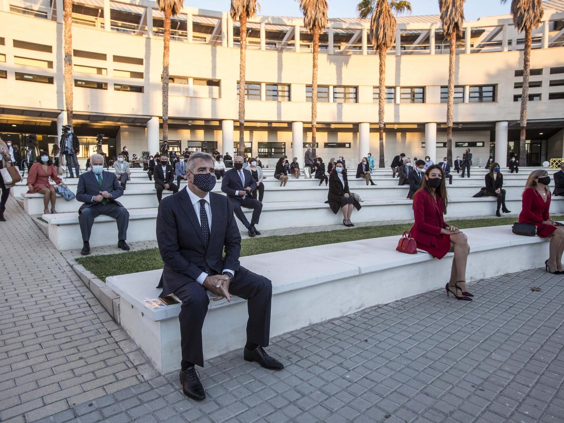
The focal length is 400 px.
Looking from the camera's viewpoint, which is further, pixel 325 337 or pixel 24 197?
pixel 24 197

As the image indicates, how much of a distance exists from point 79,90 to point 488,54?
3497cm

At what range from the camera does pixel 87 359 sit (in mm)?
3519

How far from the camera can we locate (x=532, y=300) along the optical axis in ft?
17.6

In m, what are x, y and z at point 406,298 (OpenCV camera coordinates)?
(1.69, 1.18, 5.39)

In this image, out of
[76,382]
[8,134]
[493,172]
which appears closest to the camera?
[76,382]

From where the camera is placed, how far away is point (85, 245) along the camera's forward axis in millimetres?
7080

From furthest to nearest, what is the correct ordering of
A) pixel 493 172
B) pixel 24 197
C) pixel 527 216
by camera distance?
pixel 493 172 → pixel 24 197 → pixel 527 216

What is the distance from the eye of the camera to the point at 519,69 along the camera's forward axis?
36.2 metres

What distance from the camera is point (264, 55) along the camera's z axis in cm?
3479

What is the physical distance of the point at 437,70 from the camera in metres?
36.8

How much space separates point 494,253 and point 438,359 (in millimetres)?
3499

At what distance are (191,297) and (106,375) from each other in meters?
1.01

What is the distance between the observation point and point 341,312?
186 inches

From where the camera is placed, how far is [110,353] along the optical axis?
3.64 meters

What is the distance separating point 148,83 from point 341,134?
18744 millimetres

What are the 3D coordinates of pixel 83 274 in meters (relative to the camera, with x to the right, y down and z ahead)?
(-2.78, 0.89, 5.50)

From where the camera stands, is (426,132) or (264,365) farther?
(426,132)

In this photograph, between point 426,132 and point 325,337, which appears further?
point 426,132

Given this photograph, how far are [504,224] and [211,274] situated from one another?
9.75 meters

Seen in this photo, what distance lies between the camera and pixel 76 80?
97.6ft

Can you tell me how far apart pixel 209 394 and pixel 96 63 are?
33038 millimetres

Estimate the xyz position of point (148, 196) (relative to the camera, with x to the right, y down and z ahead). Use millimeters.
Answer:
(-3907, -426, 11465)
